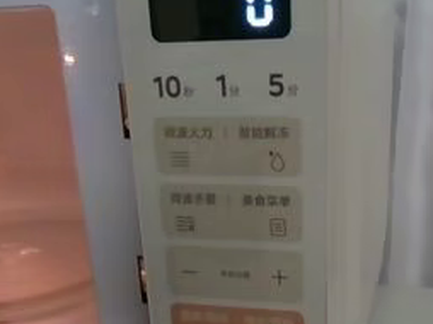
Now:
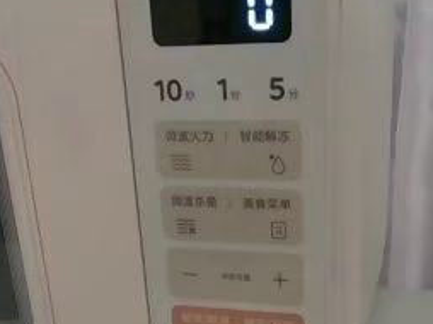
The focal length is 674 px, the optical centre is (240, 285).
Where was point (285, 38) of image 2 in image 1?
[284, 34]
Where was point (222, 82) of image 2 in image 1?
[221, 78]
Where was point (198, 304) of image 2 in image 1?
[197, 302]
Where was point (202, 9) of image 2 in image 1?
[200, 5]
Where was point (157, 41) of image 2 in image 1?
[156, 38]
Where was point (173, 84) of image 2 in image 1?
[171, 80]
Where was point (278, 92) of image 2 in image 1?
[277, 89]
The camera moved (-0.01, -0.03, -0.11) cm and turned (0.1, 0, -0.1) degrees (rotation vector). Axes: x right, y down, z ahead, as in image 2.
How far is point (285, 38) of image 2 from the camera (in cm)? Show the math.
Same point in image 1: (284, 34)
Lens distortion: small
Without the rotation = (284, 34) rotated by (-0.1, 0, 0.1) degrees = (284, 35)
Shift in y = 35 - 38 = -3 px, too small to triangulate
Estimated depth ≈ 23.8 cm
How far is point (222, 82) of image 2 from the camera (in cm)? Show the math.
Same point in image 1: (221, 78)
Lens distortion: small
Without the rotation = (221, 78) rotated by (-0.1, 0, 0.1) degrees = (221, 79)
Shift in y = 79 - 82 = -3 px, too small to triangulate
Estimated depth ≈ 25.0 cm
